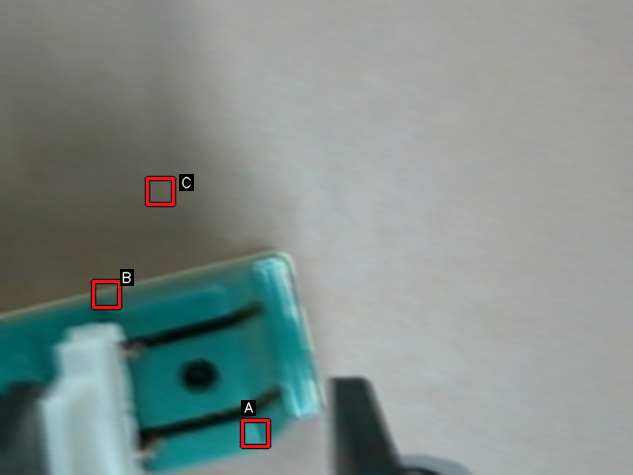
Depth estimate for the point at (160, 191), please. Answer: It's 232 mm away.
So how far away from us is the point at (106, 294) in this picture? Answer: I'd estimate 223 mm.
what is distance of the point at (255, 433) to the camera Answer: Maybe 195 mm.
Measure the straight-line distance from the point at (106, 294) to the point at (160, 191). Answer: Just about 34 mm.
